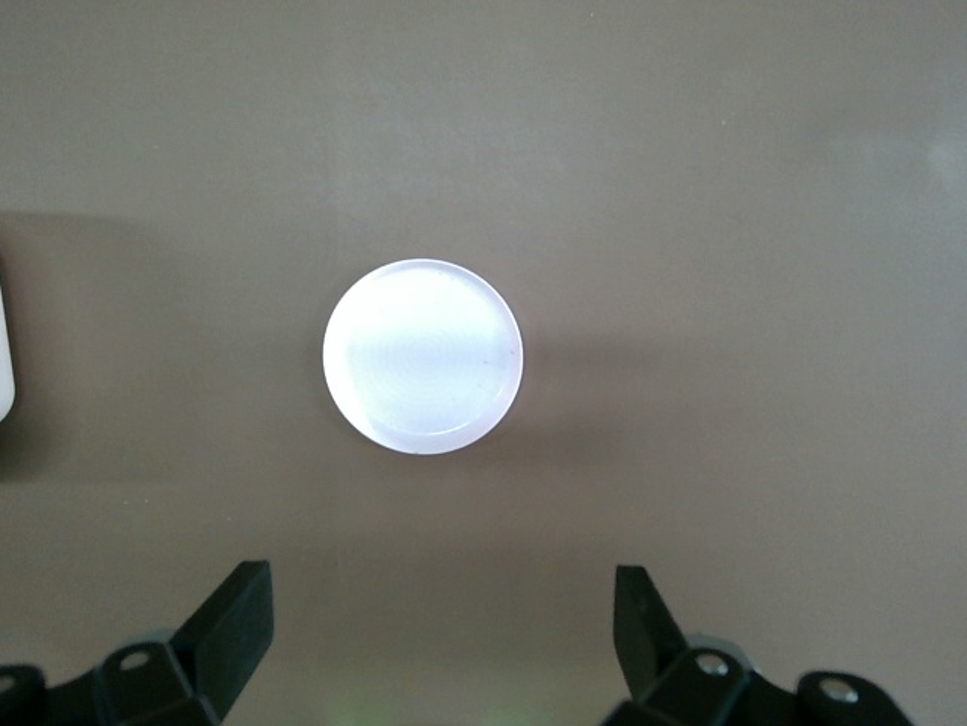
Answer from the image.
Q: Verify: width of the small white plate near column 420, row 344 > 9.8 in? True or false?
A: false
